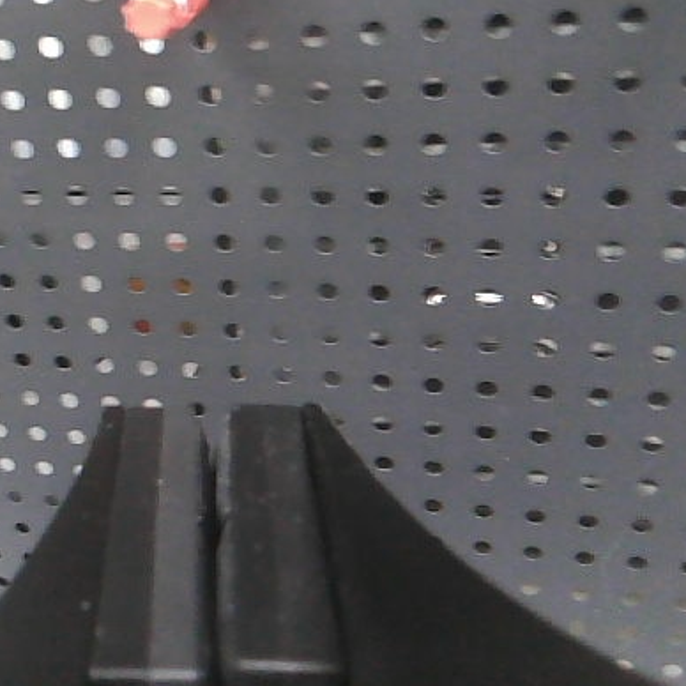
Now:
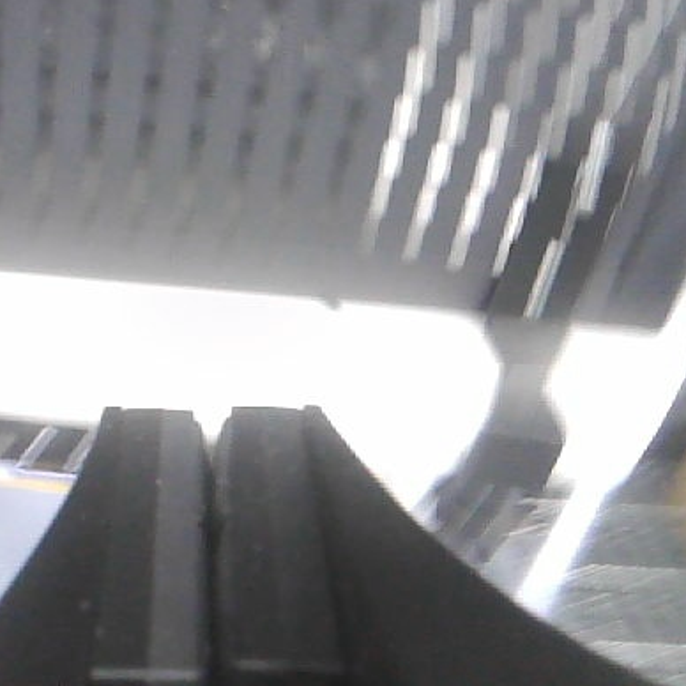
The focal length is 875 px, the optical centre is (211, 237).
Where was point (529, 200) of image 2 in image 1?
out of view
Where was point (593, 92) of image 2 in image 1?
out of view
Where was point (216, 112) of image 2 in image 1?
hidden
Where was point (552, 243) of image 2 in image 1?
out of view
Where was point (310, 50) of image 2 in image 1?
[628, 583]
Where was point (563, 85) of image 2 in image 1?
out of view
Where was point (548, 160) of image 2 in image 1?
out of view
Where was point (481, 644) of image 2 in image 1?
on the gripper
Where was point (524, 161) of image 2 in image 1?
out of view
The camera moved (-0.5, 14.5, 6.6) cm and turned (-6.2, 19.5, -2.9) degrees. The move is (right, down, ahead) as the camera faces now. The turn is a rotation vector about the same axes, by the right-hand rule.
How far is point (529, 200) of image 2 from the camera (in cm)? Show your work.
Match in image 1: out of view, so can't triangulate
Estimated depth ≈ 29.2 cm
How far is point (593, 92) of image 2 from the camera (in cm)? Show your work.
Match in image 1: out of view, so can't triangulate
Estimated depth ≈ 27.8 cm
